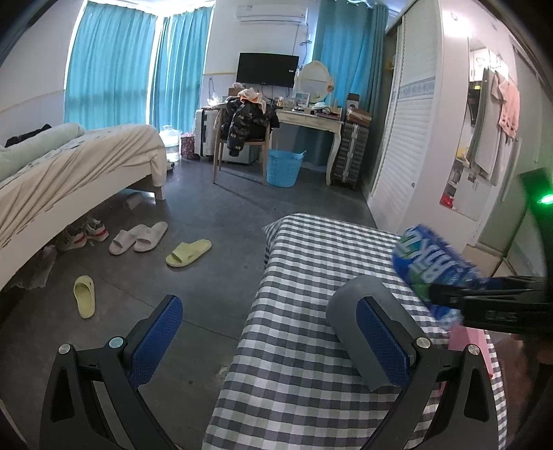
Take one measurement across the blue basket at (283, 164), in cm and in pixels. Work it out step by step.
Physical span ≈ 29.0 cm
Edge pixels: (267, 166), (299, 169)
Apparent span = sqrt((299 - 267)^2 + (169 - 166)^2) = 32 px
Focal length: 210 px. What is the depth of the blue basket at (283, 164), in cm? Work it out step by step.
Depth = focal length * physical span / apparent span = 210 * 29.0 / 32 = 190.3 cm
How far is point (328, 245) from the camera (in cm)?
33.8
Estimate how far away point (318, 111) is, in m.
1.881
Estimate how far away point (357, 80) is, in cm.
181.0
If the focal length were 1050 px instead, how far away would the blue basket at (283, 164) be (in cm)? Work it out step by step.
Depth = focal length * physical span / apparent span = 1050 * 29.0 / 32 = 951.6 cm
